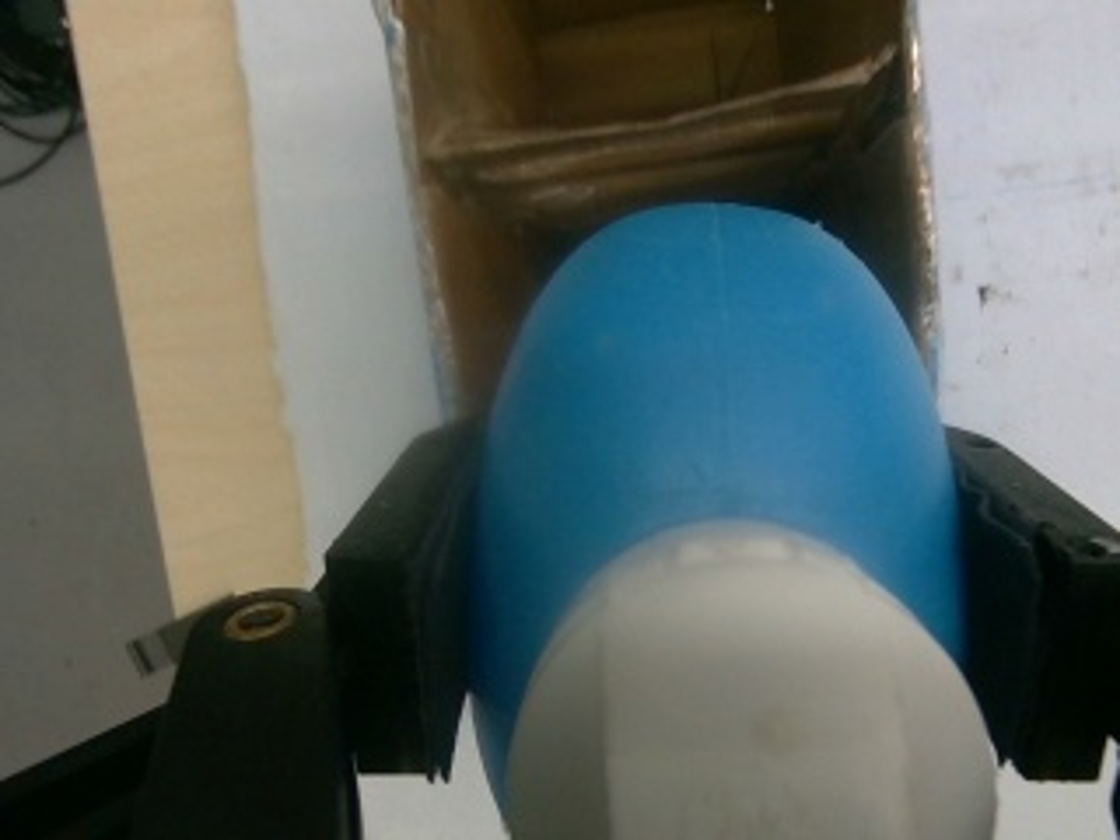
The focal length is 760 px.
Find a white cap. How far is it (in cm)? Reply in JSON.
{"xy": [750, 708], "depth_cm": 5.2}
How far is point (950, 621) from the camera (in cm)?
8.0
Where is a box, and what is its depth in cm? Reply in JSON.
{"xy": [593, 110], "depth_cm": 31.2}
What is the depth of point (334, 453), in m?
0.347
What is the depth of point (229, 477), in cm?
36.3
